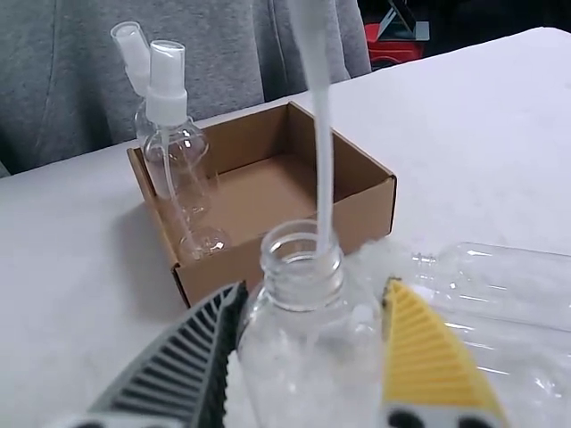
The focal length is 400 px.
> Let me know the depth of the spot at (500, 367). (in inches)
about 8.3 in
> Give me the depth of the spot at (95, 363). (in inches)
about 9.1 in
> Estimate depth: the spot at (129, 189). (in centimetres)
about 37.3 cm
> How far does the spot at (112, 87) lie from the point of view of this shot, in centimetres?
about 41.9 cm
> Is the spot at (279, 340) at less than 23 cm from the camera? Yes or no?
yes
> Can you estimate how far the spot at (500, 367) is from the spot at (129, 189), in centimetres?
about 32.0 cm
